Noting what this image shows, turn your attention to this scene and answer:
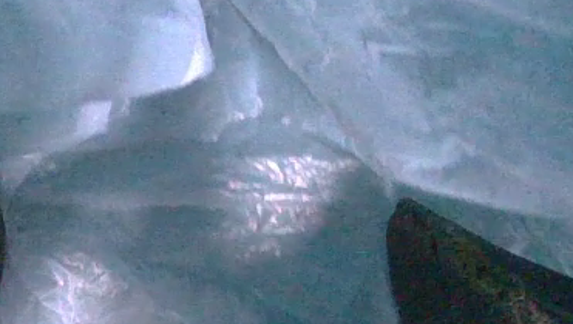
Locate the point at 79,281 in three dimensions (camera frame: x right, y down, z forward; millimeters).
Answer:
(-43, 25, 135)

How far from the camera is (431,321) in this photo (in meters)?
0.124

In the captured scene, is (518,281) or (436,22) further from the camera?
(436,22)

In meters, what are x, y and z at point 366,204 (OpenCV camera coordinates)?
(0.016, 0.008, 0.140)

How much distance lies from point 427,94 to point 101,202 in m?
0.068

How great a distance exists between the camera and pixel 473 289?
105 millimetres

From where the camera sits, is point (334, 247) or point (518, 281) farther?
point (334, 247)

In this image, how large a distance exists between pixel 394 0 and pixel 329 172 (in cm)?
3.5

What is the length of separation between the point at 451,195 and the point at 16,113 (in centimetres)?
8.7

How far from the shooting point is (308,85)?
0.129 m

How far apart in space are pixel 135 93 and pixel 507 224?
0.273ft

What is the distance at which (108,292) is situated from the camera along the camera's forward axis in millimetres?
137

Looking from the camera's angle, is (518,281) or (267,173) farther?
(267,173)

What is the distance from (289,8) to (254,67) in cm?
1.3

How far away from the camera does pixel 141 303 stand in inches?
5.46

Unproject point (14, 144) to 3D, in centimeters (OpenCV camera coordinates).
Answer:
(-5.2, -0.3, 12.3)

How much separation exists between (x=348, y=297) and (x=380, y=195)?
23mm

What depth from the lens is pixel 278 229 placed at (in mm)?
139

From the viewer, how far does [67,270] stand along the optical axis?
135 mm

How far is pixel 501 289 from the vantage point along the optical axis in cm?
9.7

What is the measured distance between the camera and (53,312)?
0.441 feet
